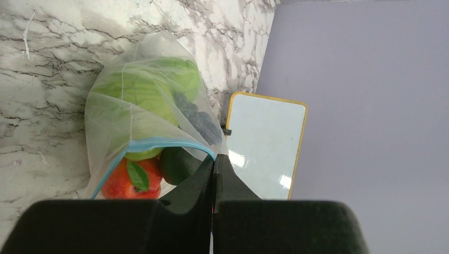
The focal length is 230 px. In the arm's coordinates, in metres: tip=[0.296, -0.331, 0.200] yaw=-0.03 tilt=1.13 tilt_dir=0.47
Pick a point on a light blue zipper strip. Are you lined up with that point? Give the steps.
Light blue zipper strip: pixel (141, 145)
Spot straight below the gripper: (53, 112)
Error right in the image ~ -0.016 m (measured parallel to the ground, though from here the point appears right of the landing spot)
Error up in the image ~ 0.005 m (measured parallel to the ground, though from here the point appears below the landing spot)
Image right, in the arm's axes = (cos(yaw), sin(yaw)) = (cos(-0.03), sin(-0.03)) = (1.000, -0.030)
Image up, in the arm's axes = (-sin(yaw), cos(yaw)) = (0.030, 1.000)
Move = error right * image right + error up * image up = -0.016 * (1.000, -0.030) + 0.005 * (0.030, 1.000) = (-0.016, 0.005) m
Goal = tip + move = (0.296, -0.331) + (-0.016, 0.005) = (0.280, -0.326) m
Distance to move = sqrt((-0.016)**2 + 0.005**2) = 0.017 m
Lined up (within 0.02 m)? 0.017 < 0.02, so yes
